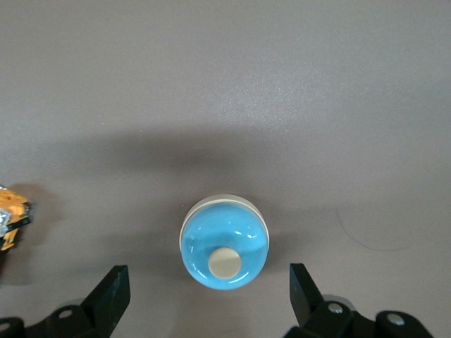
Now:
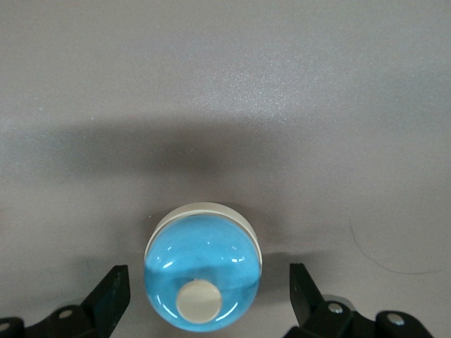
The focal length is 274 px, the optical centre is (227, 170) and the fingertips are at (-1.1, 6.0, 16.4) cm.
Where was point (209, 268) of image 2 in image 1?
[231, 241]
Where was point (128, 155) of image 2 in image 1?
[167, 159]
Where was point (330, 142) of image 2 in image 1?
[320, 148]
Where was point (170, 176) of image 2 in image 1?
[199, 174]
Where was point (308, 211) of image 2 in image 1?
[304, 201]
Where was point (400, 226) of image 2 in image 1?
[377, 213]
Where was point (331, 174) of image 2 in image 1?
[322, 173]
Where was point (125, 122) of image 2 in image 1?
[164, 133]
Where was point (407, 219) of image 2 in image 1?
[382, 207]
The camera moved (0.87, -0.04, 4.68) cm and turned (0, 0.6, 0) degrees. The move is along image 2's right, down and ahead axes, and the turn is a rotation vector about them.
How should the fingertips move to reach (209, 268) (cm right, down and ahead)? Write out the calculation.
Match in image 1: (231, 241)
Lens distortion: small
Without the rotation = (231, 241) rotated by (0, -0.6, 0) degrees = (228, 241)
Shift in y = 241 - 268 = -27 px
Pixels from centre = 241 - 170 = 71 px
Depth = (focal length * move down - pixels from centre * move ahead) / shift = (274 * (-0.04) - 71 * 4.68) / (-27) = (-10.96 - 332.28) / (-27) = -343.24 / (-27) = 12.7 cm
Right of the camera = (x - centre x) * depth / focal length = (209 - 227) * 12.7 / 274 = -0.8 cm
Down from the camera = (y - centre y) * depth / focal length = (268 - 170) * 12.7 / 274 = 4.5 cm
From the fingertips = (right, down, depth) - fingertips = (-0.8, 4.5, 12.7) - (-1.1, 6.0, 16.4) = (0.3, -1.5, -3.7) cm
If I closed now, would that point be between the fingertips? maybe
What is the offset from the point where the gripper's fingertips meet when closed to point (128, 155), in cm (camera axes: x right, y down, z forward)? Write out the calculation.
Match in image 1: (167, 159)
Lens distortion: small
Without the rotation = (167, 159) rotated by (0, -0.6, 0) degrees = (164, 159)
Shift in x = 164 - 128 = 36 px
Pixels from centre = 164 - 227 = -63 px
Depth = (focal length * move right - pixels from centre * move ahead) / shift = (274 * 0.87 - (-63) * 4.68) / 36 = (238.38 - (-294.84)) / 36 = 533.22 / 36 = 14.8 cm
Right of the camera = (x - centre x) * depth / focal length = (128 - 227) * 14.8 / 274 = -5.3 cm
Down from the camera = (y - centre y) * depth / focal length = (155 - 170) * 14.8 / 274 = -0.8 cm
From the fingertips = (right, down, depth) - fingertips = (-5.3, -0.8, 14.8) - (-1.1, 6.0, 16.4) = (-4.2, -6.8, -1.6) cm
If I closed now, would that point be between the fingertips? no
